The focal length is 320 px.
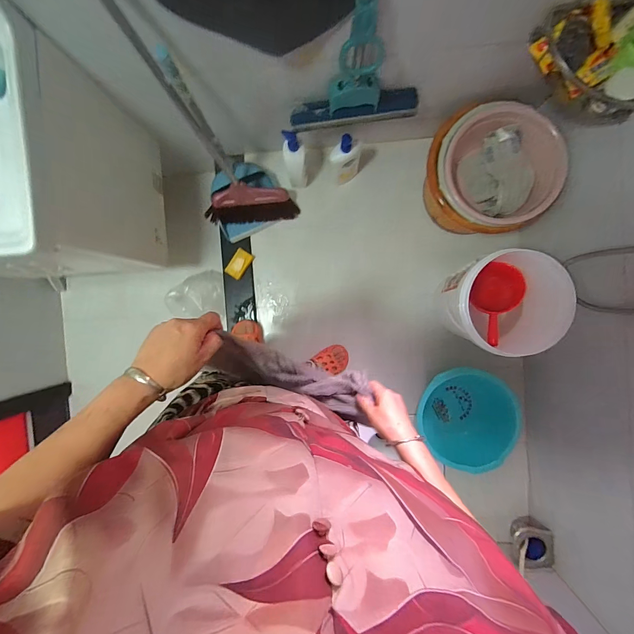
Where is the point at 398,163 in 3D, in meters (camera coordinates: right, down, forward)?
(0.295, -0.555, 1.148)

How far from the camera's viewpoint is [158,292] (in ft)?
4.60

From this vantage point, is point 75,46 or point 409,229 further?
point 409,229

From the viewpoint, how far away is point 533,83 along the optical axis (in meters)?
0.92

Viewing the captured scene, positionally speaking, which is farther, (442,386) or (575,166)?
(442,386)

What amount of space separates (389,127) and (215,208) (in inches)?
26.51

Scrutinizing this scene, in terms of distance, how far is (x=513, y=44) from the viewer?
0.90 metres

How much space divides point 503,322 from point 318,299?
2.291 feet

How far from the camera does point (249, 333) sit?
1.18 meters

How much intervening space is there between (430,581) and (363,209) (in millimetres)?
1169

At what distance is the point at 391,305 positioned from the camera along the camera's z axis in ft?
3.98

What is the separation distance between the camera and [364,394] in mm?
557

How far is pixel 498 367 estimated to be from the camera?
1.29 metres

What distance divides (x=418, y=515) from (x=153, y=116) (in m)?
1.23

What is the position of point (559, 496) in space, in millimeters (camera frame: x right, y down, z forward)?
(823, 609, 1081)

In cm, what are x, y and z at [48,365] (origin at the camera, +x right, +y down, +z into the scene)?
(-112.2, 20.0, 132.7)

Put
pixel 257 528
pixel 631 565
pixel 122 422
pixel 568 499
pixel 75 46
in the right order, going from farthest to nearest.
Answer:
pixel 568 499 → pixel 631 565 → pixel 75 46 → pixel 122 422 → pixel 257 528

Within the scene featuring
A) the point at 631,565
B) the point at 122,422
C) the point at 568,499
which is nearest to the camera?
the point at 122,422

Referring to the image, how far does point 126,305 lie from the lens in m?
1.39

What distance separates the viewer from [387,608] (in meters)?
0.15

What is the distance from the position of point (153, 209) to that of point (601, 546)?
1.80 metres

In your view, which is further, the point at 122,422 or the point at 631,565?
the point at 631,565

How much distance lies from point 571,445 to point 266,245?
1245 mm
